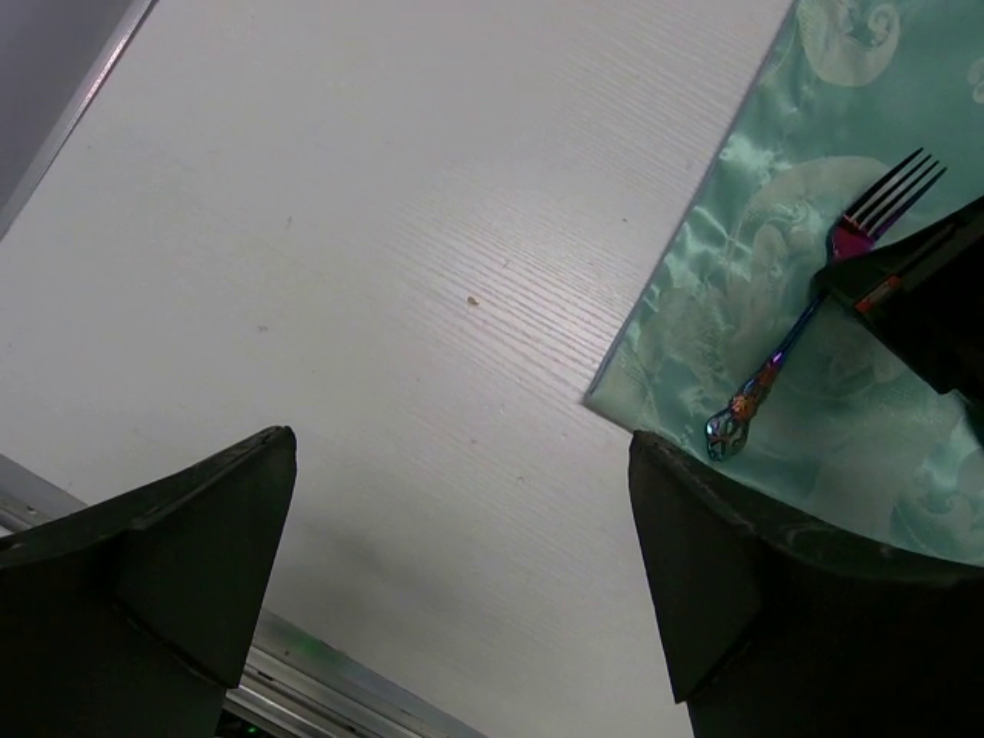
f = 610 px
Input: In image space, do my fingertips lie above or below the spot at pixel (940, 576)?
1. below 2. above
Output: 2. above
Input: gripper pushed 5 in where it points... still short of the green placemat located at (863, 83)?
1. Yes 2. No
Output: 1. Yes
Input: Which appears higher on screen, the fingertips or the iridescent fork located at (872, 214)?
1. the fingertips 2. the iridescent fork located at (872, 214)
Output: 2. the iridescent fork located at (872, 214)
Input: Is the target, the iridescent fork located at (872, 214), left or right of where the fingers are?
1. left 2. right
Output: 2. right
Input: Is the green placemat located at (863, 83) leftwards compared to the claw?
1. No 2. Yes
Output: 1. No
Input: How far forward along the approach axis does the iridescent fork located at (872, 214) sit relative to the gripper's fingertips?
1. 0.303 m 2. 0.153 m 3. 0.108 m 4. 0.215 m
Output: 4. 0.215 m
